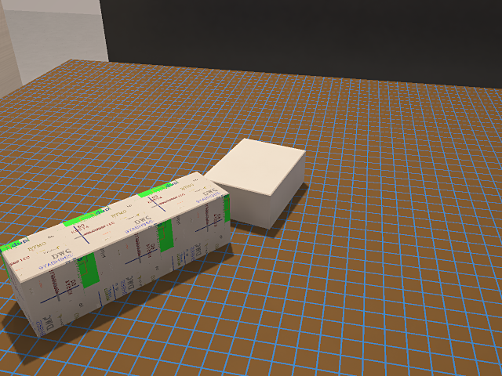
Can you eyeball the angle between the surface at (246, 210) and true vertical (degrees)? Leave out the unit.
0
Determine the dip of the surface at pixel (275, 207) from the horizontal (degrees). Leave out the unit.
90
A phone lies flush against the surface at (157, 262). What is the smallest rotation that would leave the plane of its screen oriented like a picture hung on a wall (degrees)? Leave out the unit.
0
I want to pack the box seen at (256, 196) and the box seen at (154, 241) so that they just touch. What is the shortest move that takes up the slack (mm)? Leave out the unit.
10
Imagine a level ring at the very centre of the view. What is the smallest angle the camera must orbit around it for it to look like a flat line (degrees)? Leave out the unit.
32
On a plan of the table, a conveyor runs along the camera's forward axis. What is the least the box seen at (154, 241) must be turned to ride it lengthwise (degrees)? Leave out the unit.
50
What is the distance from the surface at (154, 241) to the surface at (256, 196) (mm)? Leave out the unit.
98
